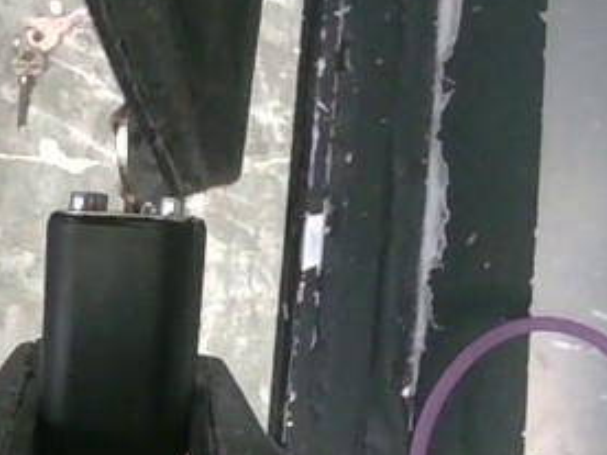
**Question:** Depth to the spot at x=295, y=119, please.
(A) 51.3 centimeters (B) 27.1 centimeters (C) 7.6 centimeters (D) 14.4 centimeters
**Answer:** (A) 51.3 centimeters

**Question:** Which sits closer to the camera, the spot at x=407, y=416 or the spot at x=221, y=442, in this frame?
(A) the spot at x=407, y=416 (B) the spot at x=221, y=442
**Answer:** (B) the spot at x=221, y=442

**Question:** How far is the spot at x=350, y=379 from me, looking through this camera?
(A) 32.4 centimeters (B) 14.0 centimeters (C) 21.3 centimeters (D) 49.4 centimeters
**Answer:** (D) 49.4 centimeters

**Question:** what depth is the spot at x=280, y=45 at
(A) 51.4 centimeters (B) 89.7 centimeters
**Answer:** (A) 51.4 centimeters

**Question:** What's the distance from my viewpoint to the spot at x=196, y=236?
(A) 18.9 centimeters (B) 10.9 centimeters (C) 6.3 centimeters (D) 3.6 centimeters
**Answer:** (B) 10.9 centimeters

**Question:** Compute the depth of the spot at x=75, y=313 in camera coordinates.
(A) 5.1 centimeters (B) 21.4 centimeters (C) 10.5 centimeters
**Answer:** (C) 10.5 centimeters

